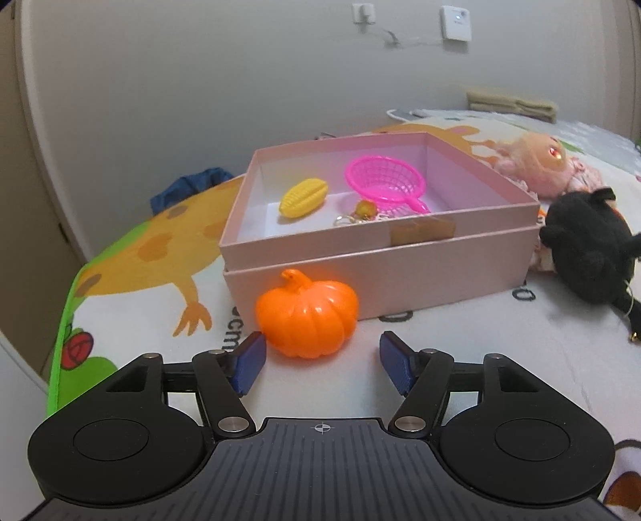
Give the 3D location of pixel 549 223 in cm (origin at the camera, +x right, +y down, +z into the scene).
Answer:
(16.8, -3.0, 17.4)

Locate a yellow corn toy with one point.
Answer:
(303, 198)

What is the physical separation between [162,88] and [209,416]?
1245mm

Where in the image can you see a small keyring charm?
(362, 210)

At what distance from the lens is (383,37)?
0.892 m

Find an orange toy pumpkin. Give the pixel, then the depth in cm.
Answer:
(308,316), 14.0 cm

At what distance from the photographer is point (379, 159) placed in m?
0.301

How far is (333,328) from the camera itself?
14.2cm

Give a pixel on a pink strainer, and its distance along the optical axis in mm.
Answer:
[384,184], 305 mm

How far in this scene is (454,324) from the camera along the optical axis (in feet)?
0.565

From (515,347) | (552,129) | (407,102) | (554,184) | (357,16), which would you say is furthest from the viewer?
(407,102)

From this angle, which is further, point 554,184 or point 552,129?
point 552,129

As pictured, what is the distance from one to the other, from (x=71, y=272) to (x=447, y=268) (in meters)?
1.570

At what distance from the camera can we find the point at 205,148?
1.073 meters

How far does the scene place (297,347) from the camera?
0.144 metres

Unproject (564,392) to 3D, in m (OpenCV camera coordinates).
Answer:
(0.137, 0.072, 0.116)

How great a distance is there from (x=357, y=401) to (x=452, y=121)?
530 millimetres

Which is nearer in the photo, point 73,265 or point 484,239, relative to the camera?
point 484,239

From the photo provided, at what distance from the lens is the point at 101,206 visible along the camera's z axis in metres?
1.109

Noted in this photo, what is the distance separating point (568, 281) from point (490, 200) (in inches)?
3.49

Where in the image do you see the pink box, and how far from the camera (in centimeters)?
(420, 276), 16.8 centimeters

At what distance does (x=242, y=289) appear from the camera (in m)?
0.159
